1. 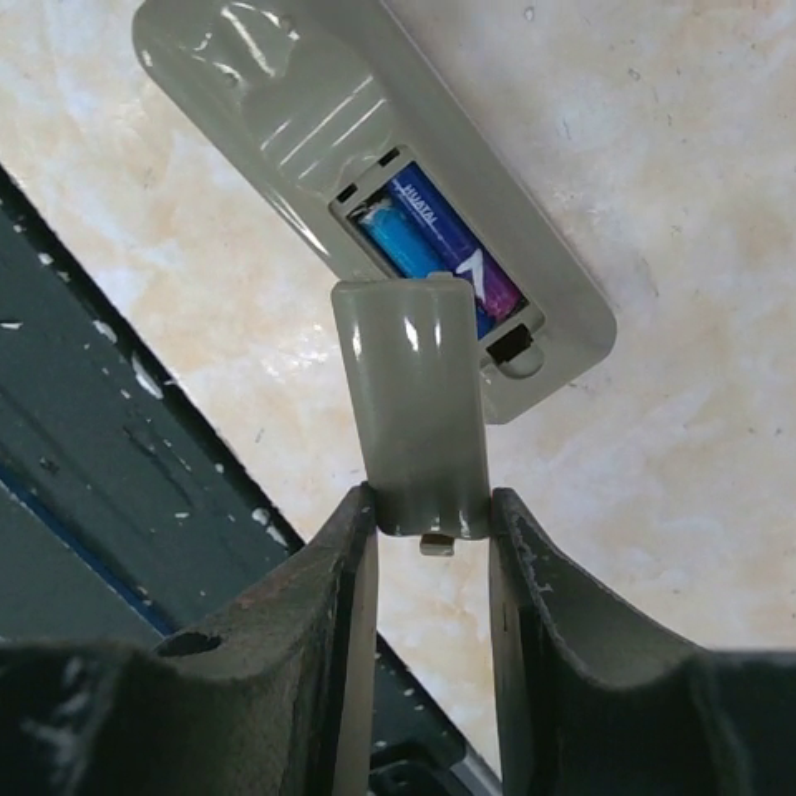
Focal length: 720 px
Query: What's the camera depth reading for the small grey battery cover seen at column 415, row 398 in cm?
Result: 12.6 cm
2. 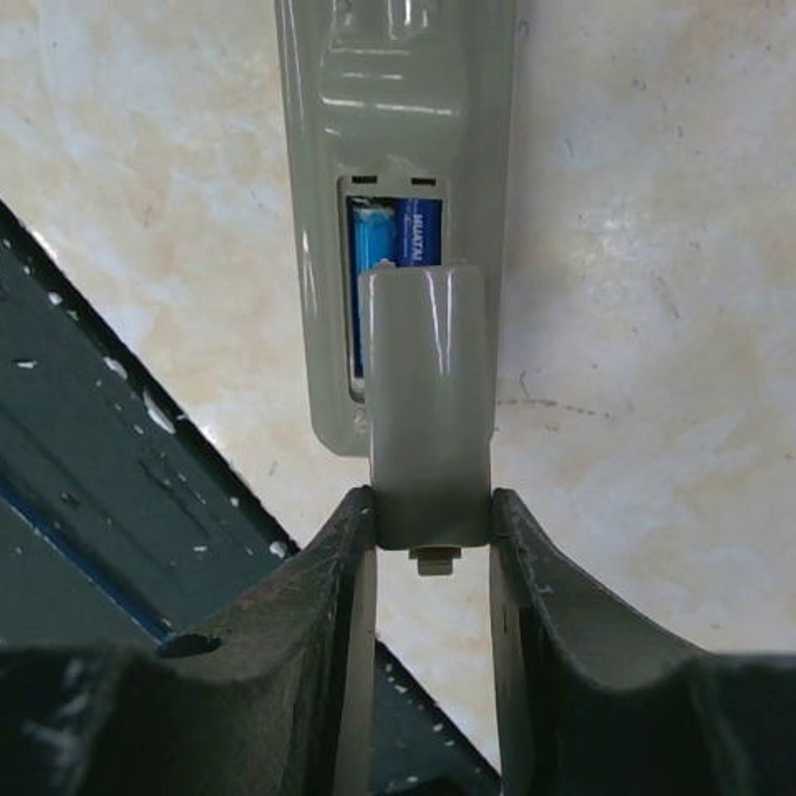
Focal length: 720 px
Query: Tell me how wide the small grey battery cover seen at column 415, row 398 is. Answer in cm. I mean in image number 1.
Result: 2.3 cm
